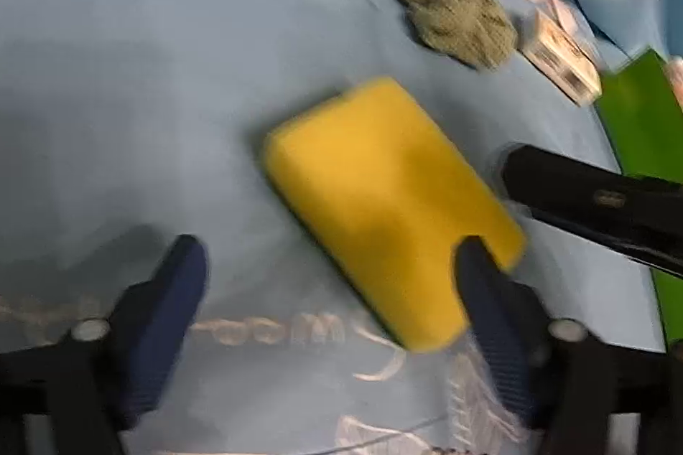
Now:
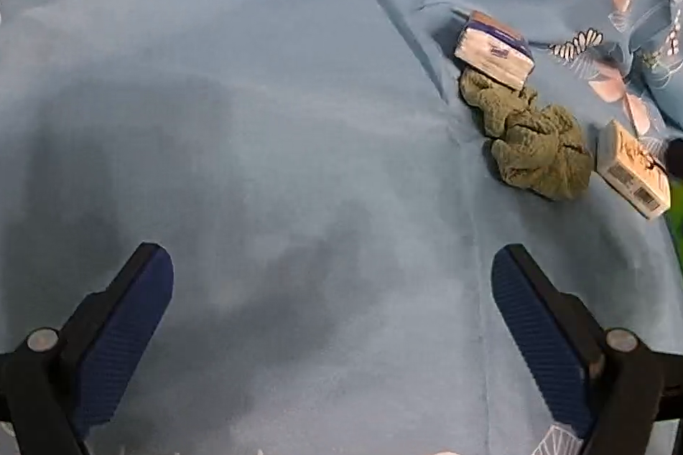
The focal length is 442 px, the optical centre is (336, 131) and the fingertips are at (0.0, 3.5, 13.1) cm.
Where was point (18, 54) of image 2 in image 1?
out of view
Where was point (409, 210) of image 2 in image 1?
[332, 68]
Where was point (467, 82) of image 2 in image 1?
out of view
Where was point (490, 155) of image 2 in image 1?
[410, 22]
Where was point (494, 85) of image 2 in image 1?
out of view
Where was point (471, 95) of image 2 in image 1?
out of view
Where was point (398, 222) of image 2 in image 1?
[319, 72]
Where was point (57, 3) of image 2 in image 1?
out of view
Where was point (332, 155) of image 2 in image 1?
[253, 11]
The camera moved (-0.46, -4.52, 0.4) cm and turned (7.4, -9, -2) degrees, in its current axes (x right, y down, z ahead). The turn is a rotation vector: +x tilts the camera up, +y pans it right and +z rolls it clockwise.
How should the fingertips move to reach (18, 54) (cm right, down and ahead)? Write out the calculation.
Same point in image 1: out of view, so can't triangulate
Depth: about 17.2 cm
Right of the camera: about -15.5 cm
Down from the camera: about -3.8 cm
From the fingertips = (right, down, depth) - fingertips = (-15.5, -3.8, 17.2) - (0.0, 3.5, 13.1) = (-15.5, -7.3, 4.1) cm
Is that point where the fingertips would close? no
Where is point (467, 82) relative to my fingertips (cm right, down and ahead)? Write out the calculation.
Same point in image 1: out of view, so can't triangulate
Depth: about 27.9 cm
Right of the camera: about 8.6 cm
Down from the camera: about -3.2 cm
From the fingertips = (right, down, depth) - fingertips = (8.6, -3.2, 27.9) - (0.0, 3.5, 13.1) = (8.6, -6.7, 14.8) cm
Is that point where the fingertips would close? no
